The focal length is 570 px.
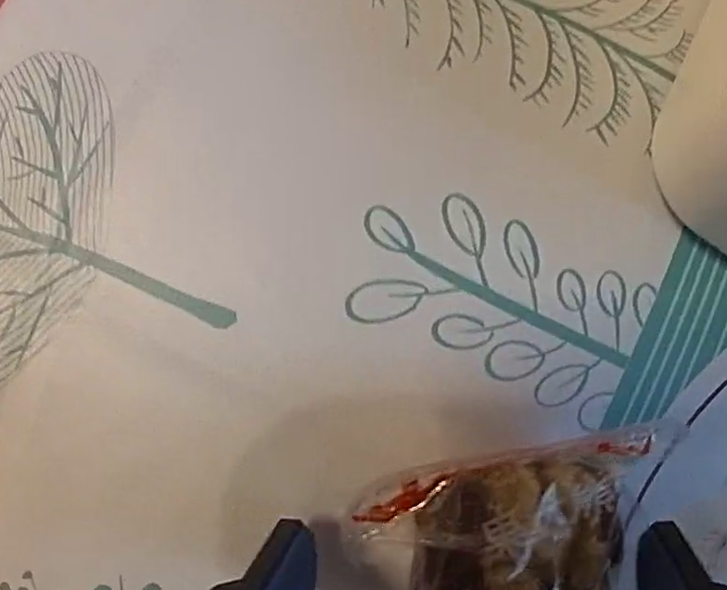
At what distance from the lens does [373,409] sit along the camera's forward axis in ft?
0.41

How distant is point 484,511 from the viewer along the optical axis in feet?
0.36

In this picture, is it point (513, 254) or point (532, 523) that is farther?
point (513, 254)

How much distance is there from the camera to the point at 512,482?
0.11 m

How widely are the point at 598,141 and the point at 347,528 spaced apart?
0.11 meters

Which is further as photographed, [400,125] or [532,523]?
[400,125]

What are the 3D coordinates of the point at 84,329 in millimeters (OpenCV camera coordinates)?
(-70, 6, 132)

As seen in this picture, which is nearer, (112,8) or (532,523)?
(532,523)

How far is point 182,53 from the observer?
140 millimetres

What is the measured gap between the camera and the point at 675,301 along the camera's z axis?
0.412ft

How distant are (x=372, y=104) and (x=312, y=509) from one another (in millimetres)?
97

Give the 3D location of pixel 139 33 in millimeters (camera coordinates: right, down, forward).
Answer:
(-65, -75, 142)

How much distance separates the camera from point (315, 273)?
13.0cm

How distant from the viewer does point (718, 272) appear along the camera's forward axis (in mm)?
126

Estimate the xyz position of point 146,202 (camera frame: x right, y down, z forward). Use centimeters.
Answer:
(-5.4, -2.4, 13.5)

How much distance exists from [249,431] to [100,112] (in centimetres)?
9.4

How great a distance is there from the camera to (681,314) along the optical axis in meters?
0.12

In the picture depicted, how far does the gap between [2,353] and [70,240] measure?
0.116 feet

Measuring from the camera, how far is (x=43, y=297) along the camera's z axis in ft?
0.44

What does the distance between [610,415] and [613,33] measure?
104 mm
